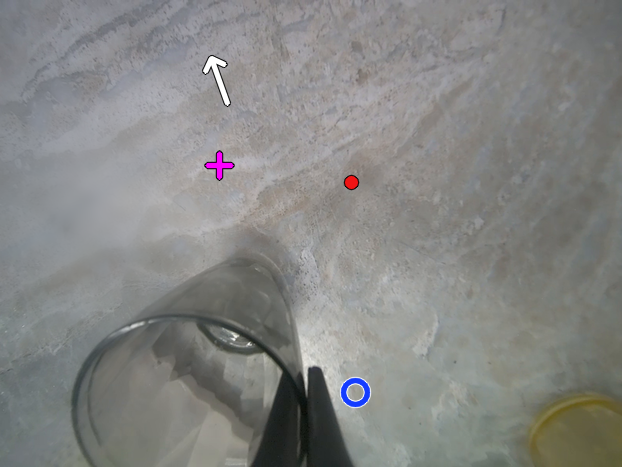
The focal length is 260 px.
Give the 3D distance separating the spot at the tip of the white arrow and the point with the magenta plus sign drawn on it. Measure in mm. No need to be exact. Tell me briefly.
Roughly 55 mm in a straight line.
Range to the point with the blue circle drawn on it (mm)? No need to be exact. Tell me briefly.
Approximately 162 mm.
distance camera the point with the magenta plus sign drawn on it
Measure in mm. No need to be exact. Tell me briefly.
Approximately 152 mm.
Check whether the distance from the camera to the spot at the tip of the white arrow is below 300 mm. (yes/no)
yes
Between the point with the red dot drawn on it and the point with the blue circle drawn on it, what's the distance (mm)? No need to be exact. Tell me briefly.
Approximately 119 mm.
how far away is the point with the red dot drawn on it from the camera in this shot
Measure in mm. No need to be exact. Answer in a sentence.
It's about 143 mm away.
